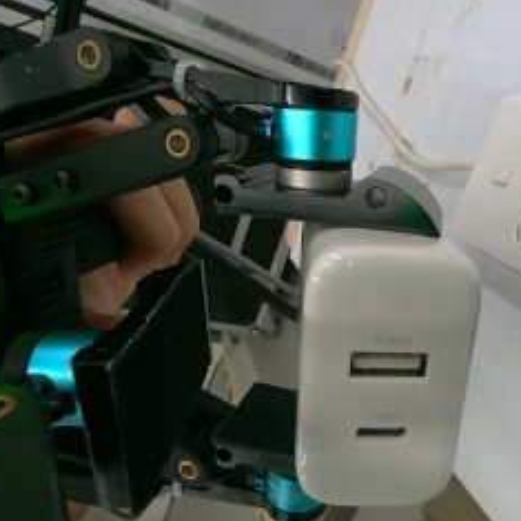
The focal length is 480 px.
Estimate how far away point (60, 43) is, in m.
0.073
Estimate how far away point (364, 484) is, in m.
0.071
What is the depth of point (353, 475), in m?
0.070
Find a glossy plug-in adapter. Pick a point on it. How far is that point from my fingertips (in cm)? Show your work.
Where the fingertips would meet: pixel (370, 287), depth ≈ 11.2 cm
Glossy plug-in adapter: pixel (389, 318), depth ≈ 6.2 cm
Ahead = object depth − fingertip depth = 6.2 − 11.2 = -5.0 cm
Right of the fingertips ≈ -0.1 cm
Down from the fingertips ≈ 0.1 cm
Total distance = √(ahead² + right² + down²) = √((-5.0)² + (-0.1)² + 0.1²) = 5.0 cm
